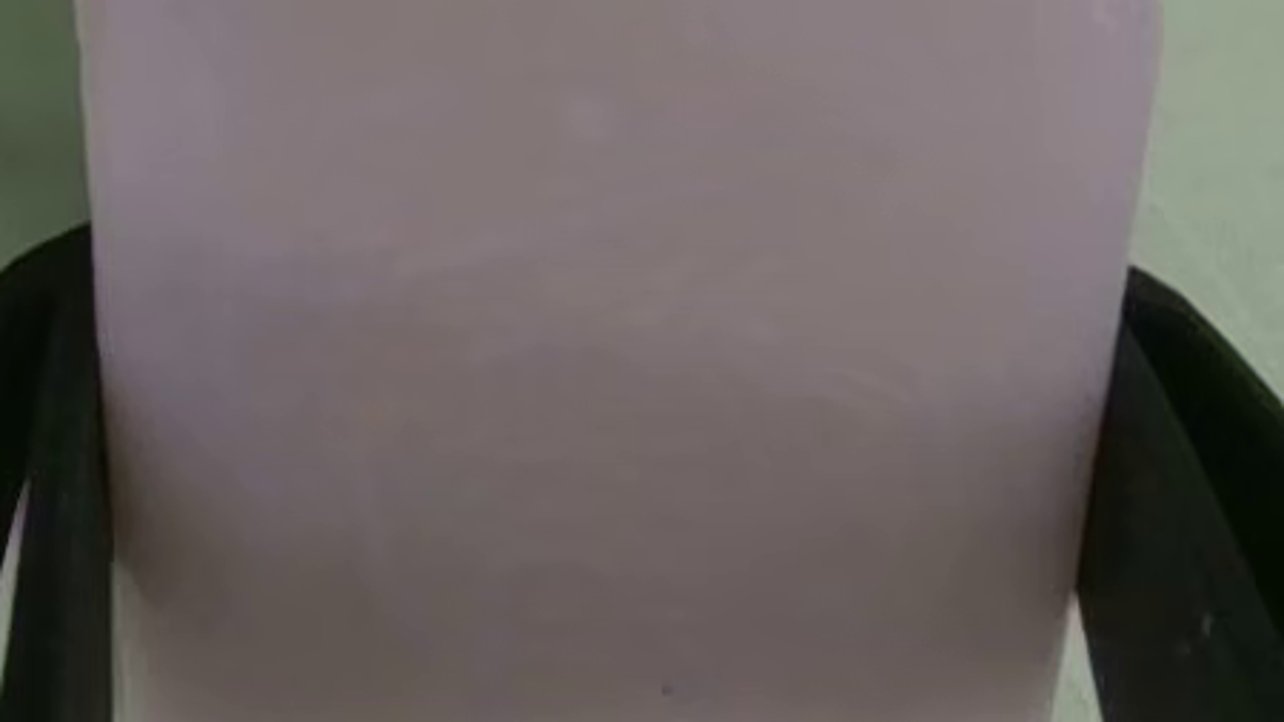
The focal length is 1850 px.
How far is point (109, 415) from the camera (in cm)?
11.5
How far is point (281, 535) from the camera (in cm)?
11.4
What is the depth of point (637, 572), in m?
0.12
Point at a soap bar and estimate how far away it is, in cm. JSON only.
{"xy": [617, 44], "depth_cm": 10.3}
